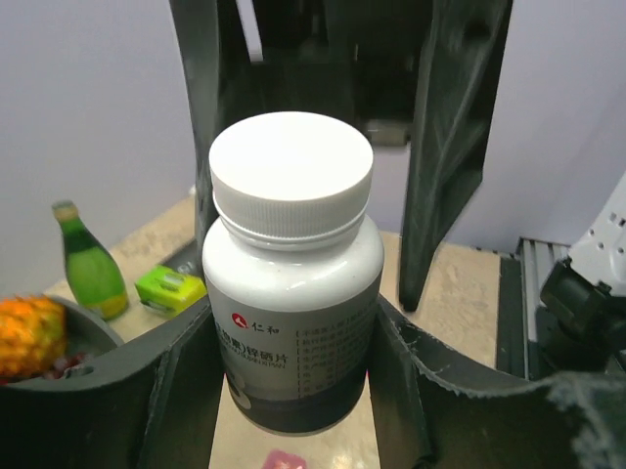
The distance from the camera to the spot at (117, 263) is 70.0 cm.
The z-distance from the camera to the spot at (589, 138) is 59.3 cm.
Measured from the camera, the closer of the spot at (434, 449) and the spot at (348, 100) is the spot at (434, 449).
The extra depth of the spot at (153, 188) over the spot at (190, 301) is 27.6 cm.
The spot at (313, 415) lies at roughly 11.6 cm from the camera.
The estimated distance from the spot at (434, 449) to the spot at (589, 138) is 69.4 cm.
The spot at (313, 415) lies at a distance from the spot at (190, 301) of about 46.9 cm.
